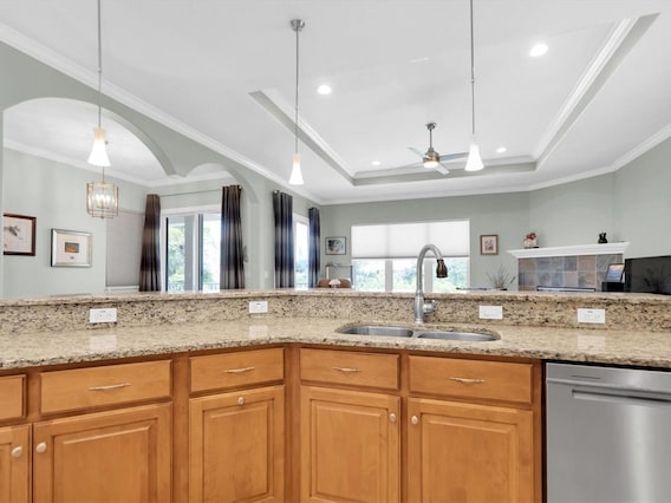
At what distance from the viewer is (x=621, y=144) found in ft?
14.5

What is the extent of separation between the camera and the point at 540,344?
4.94 ft

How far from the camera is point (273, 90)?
338cm

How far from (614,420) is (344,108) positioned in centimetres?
337

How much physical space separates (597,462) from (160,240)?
6.61 metres

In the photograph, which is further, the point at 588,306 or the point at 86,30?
the point at 86,30

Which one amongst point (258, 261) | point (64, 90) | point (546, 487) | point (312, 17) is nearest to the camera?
point (546, 487)

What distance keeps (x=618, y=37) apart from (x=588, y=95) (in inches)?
32.0

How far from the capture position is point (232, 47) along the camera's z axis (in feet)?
8.22

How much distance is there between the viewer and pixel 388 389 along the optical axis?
1.58 metres

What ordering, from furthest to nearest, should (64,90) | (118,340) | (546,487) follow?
1. (64,90)
2. (118,340)
3. (546,487)

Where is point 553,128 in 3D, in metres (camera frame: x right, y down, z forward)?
(2.59, -1.46, 4.31)

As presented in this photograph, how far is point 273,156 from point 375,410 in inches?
153

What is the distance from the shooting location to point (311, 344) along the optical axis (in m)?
1.73

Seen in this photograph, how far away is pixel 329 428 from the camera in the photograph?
5.45 feet

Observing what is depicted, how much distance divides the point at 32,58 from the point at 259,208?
3.19m

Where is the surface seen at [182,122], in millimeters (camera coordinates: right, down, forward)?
(-1541, -1305, 3717)

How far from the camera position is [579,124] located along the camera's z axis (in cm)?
381

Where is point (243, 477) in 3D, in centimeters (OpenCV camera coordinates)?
(-41, 102, 165)

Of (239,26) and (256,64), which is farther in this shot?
(256,64)

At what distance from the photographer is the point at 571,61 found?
2.93 metres

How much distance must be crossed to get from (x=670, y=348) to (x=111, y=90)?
390 centimetres

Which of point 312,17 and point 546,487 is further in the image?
point 312,17
